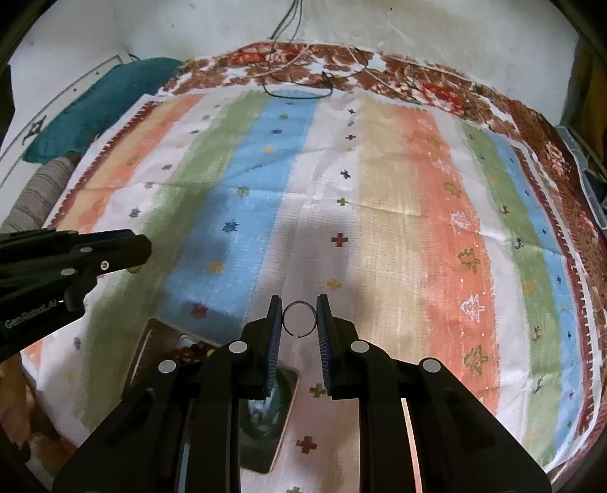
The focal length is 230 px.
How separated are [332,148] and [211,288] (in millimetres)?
294

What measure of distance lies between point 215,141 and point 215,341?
36.2 centimetres

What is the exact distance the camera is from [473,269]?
0.840 feet

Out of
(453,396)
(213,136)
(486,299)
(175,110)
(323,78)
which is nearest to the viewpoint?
(453,396)

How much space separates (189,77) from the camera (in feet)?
1.99

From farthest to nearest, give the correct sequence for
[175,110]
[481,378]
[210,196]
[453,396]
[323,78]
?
[323,78], [175,110], [210,196], [481,378], [453,396]

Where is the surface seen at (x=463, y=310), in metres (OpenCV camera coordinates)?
(0.196, 0.077, 0.230)

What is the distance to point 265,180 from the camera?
333 millimetres

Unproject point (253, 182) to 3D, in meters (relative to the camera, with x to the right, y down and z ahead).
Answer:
(-0.072, -0.096, 0.332)

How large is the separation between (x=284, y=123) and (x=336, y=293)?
356mm

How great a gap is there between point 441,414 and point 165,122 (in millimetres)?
692

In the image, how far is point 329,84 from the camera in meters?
0.54

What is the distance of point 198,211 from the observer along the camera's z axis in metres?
0.31

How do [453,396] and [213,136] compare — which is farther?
[213,136]

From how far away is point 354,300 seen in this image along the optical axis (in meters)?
0.24

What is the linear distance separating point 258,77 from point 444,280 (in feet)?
2.36

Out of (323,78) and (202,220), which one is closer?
(202,220)

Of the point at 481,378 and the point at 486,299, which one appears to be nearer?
the point at 481,378

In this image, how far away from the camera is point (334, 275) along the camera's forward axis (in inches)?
10.04

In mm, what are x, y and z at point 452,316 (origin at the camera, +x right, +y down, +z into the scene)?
(178, 81, 228)

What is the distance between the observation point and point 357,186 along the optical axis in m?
0.32

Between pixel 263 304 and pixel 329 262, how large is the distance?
0.283 feet

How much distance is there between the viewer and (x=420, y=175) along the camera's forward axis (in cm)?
34.4
